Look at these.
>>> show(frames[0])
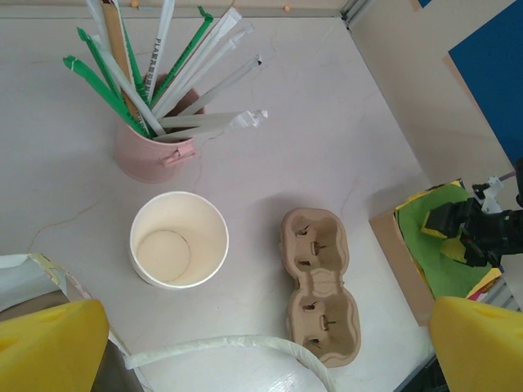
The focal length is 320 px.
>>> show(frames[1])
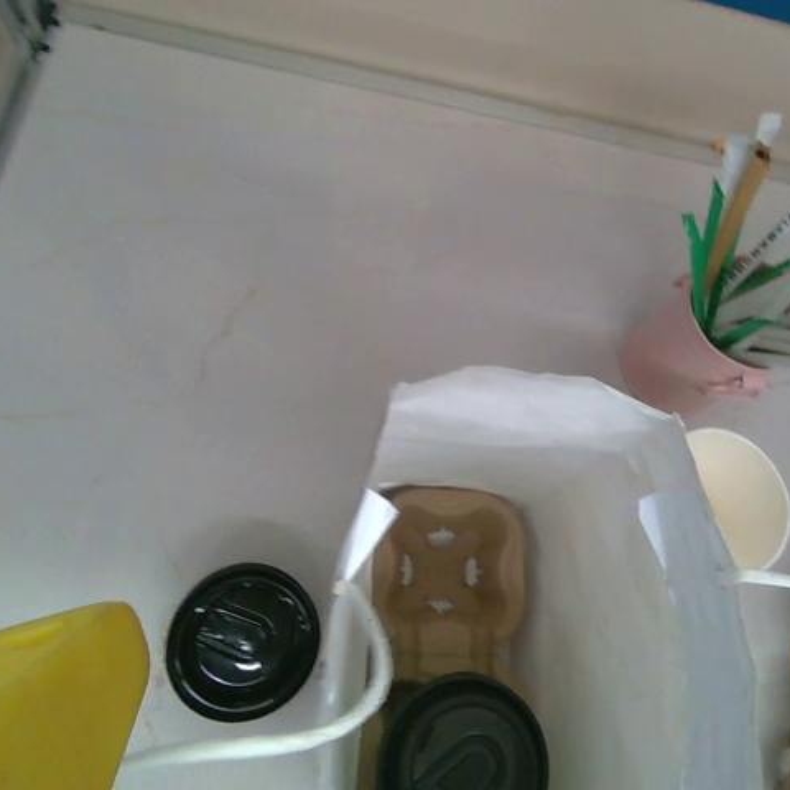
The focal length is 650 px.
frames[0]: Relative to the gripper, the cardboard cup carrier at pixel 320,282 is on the right.
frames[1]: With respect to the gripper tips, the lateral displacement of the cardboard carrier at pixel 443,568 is 1.5 cm left.
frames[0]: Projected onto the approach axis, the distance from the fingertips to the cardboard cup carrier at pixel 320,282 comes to 27.3 cm.
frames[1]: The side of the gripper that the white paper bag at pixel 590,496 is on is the right.
